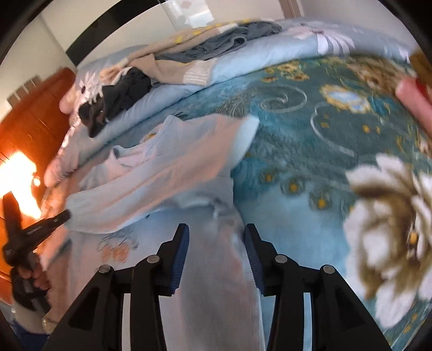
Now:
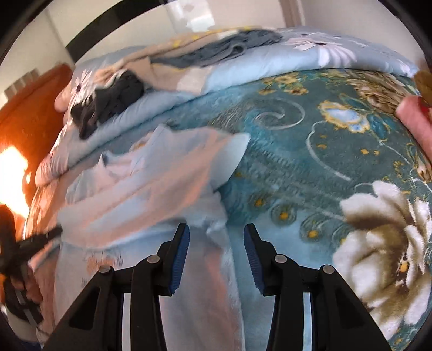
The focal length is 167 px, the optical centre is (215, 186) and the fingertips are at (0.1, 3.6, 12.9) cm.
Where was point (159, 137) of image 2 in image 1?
[168, 127]
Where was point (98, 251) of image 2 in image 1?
[113, 237]
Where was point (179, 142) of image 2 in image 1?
[189, 131]
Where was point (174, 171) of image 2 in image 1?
[187, 156]
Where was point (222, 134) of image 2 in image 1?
[230, 120]
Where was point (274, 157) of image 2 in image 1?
[280, 136]
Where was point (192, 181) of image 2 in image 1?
[204, 165]
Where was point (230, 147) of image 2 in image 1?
[239, 132]
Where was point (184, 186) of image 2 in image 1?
[196, 169]
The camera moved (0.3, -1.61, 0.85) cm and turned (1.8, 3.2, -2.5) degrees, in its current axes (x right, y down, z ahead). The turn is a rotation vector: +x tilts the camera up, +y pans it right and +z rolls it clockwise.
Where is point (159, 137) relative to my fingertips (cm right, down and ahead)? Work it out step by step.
Match in image 1: (168, 127)
Lens distortion: small
Without the rotation = (168, 127) rotated by (-1.8, -3.2, 2.5) degrees = (161, 130)
Shift in y = 130 - 137 = -7 px, too small to triangulate
Estimated depth ~ 22.8 cm
Right of the camera ~ -8.3 cm
Down from the camera ~ -7.2 cm
Offset = (right, down, depth) - fingertips = (-8.3, -7.2, 22.8) - (0.1, 3.6, 12.9) = (-8.4, -10.8, 9.9) cm
Would closing now pinch that exact spot? no
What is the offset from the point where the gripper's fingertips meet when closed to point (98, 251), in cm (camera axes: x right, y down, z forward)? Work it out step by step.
Match in image 1: (113, 237)
Lens distortion: too large to triangulate
Estimated depth ~ 16.7 cm
Right of the camera ~ -15.4 cm
Down from the camera ~ 8.6 cm
Offset = (right, down, depth) - fingertips = (-15.4, 8.6, 16.7) - (0.1, 3.6, 12.9) = (-15.5, 5.0, 3.8) cm
Would closing now pinch that exact spot? no
